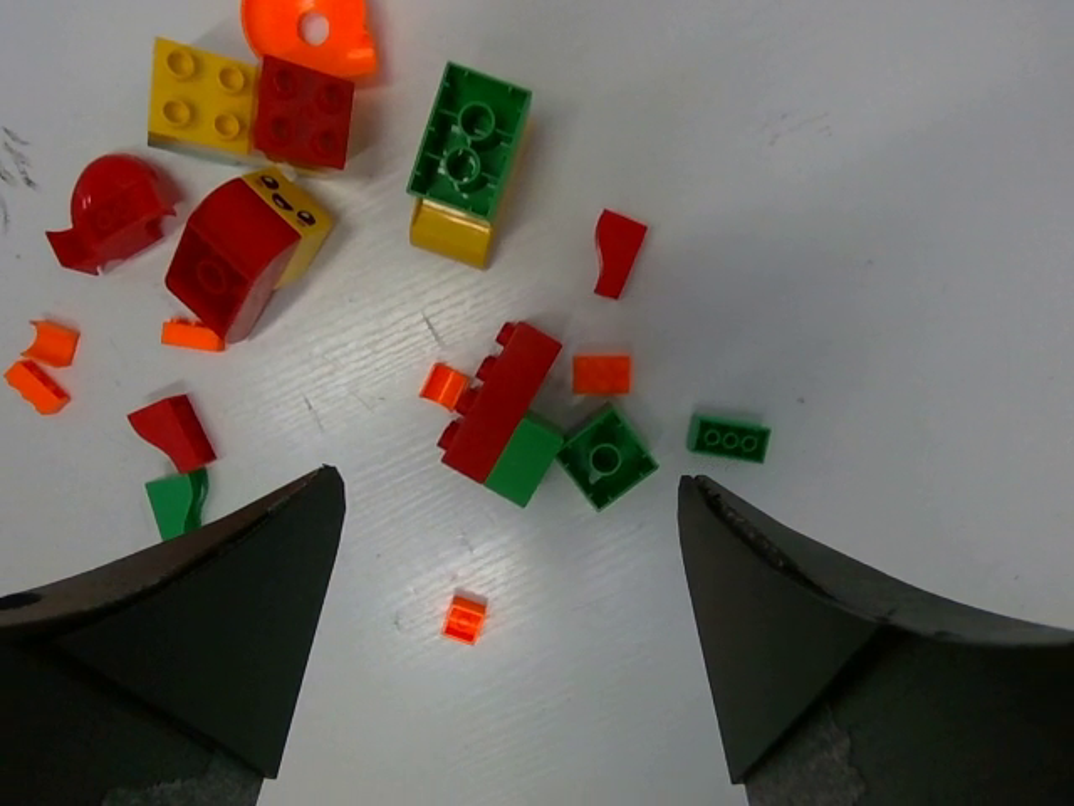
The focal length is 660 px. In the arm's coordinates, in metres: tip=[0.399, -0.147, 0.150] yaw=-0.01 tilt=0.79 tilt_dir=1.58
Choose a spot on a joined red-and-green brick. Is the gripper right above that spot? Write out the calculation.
Joined red-and-green brick: at (500, 412)
Going straight down, the gripper lands at: (525, 427)
Offset right in the picture: about -0.010 m
Offset up in the picture: about 0.005 m
Picture right, in the arm's axes = (cos(yaw), sin(yaw)) = (cos(-0.01), sin(-0.01)) = (1.000, -0.010)
Picture up, in the arm's axes = (-sin(yaw), cos(yaw)) = (0.010, 1.000)
Move = offset right * picture right + offset up * picture up = -0.010 * (1.000, -0.010) + 0.005 * (0.010, 1.000) = (-0.010, 0.005) m
Target = tip + move = (0.399, -0.147) + (-0.010, 0.005) = (0.389, -0.142) m
Distance to move = sqrt((-0.010)^2 + 0.005^2) = 0.011 m
Lined up (within 0.02 m)? 0.011 < 0.02, so yes
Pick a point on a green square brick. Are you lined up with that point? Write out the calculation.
Green square brick: at (608, 452)
Going straight down, the gripper lands at: (525, 427)
Offset right in the picture: about 0.034 m
Offset up in the picture: about -0.013 m
Picture right, in the arm's axes = (cos(yaw), sin(yaw)) = (cos(-0.01), sin(-0.01)) = (1.000, -0.010)
Picture up, in the arm's axes = (-sin(yaw), cos(yaw)) = (0.010, 1.000)
Move = offset right * picture right + offset up * picture up = 0.034 * (1.000, -0.010) + (-0.013) * (0.010, 1.000) = (0.034, -0.013) m
Target = tip + move = (0.399, -0.147) + (0.034, -0.013) = (0.433, -0.160) m
Distance to move = sqrt(0.034^2 + (-0.013)^2) = 0.036 m
Lined up (within 0.02 m)? 0.036 >= 0.02, so no
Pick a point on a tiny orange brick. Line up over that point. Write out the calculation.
Tiny orange brick: at (464, 620)
Going straight down, the gripper lands at: (525, 427)
Offset right in the picture: about -0.027 m
Offset up in the picture: about -0.091 m
Picture right, in the arm's axes = (cos(yaw), sin(yaw)) = (cos(-0.01), sin(-0.01)) = (1.000, -0.010)
Picture up, in the arm's axes = (-sin(yaw), cos(yaw)) = (0.010, 1.000)
Move = offset right * picture right + offset up * picture up = -0.027 * (1.000, -0.010) + (-0.091) * (0.010, 1.000) = (-0.028, -0.091) m
Target = tip + move = (0.399, -0.147) + (-0.028, -0.091) = (0.371, -0.238) m
Distance to move = sqrt((-0.028)^2 + (-0.091)^2) = 0.095 m
Lined up already (within 0.02 m)? 0.095 >= 0.02, so no
